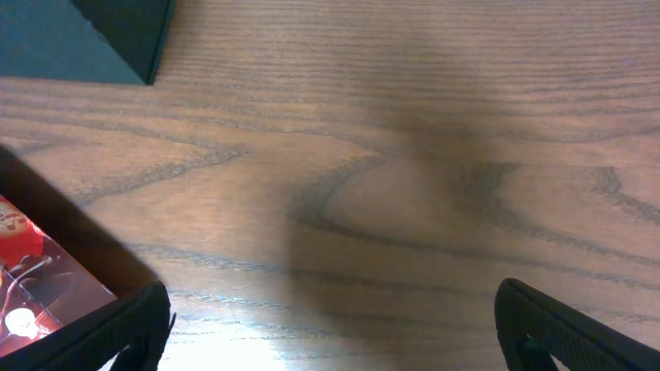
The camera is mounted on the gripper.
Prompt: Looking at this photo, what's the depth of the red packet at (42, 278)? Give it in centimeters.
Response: 14.1

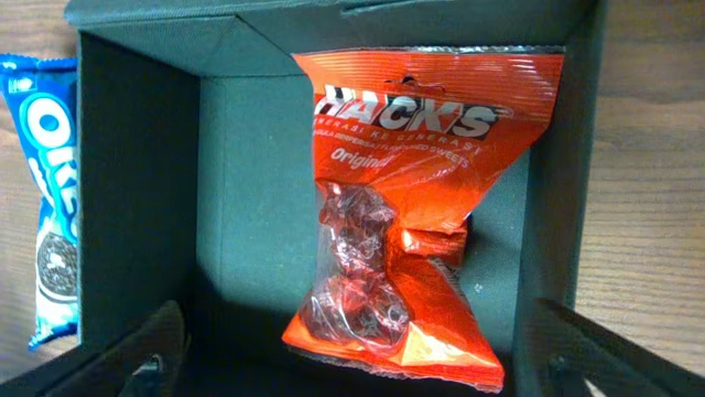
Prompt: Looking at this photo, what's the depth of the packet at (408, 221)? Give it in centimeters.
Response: 14.4

